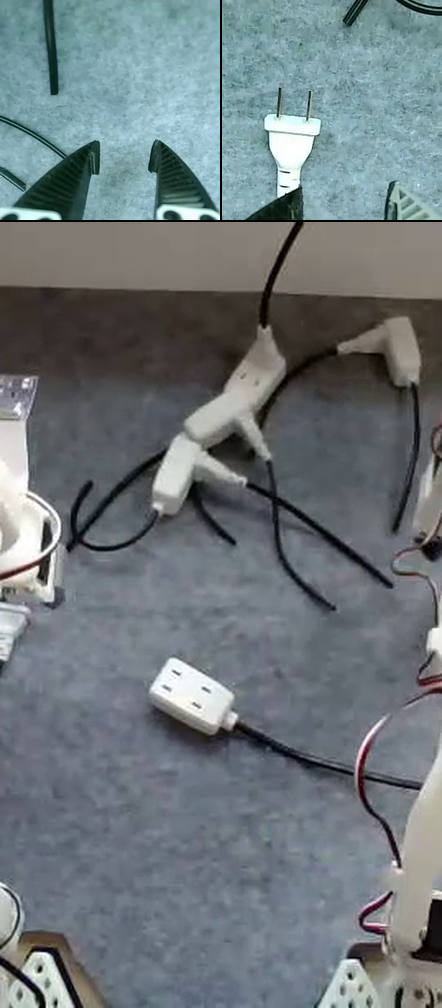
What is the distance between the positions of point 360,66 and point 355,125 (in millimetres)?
26

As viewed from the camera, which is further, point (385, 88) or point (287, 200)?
point (385, 88)

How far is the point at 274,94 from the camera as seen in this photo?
0.170 meters

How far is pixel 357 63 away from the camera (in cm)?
16.8

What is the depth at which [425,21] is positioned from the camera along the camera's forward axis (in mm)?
165

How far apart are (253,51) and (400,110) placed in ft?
0.226

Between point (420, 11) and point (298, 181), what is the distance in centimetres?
8.9

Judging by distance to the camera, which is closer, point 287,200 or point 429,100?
point 287,200

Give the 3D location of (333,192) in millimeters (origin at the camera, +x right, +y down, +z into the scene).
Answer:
(1, 39, 179)

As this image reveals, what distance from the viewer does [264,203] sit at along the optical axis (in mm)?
180

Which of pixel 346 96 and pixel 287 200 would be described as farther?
pixel 346 96

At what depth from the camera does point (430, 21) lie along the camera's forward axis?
0.540 ft

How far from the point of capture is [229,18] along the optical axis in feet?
0.536

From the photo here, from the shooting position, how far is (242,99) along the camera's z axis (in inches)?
6.70

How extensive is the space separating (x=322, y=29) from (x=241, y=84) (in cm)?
4.2

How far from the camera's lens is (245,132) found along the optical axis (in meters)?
0.173

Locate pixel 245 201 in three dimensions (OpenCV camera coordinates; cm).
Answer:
(-4.1, 4.4, 18.0)

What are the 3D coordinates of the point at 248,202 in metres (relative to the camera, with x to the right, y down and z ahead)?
(-0.040, 0.044, 0.180)

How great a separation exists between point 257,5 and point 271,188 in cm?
8.1

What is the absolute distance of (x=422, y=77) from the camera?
169 millimetres

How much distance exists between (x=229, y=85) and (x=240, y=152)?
3.1cm
